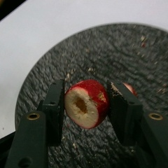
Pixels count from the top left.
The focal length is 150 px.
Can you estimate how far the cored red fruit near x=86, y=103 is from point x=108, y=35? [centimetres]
15.1 cm
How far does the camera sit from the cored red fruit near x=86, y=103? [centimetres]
9.3 cm
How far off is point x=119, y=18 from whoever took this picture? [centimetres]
26.2 cm
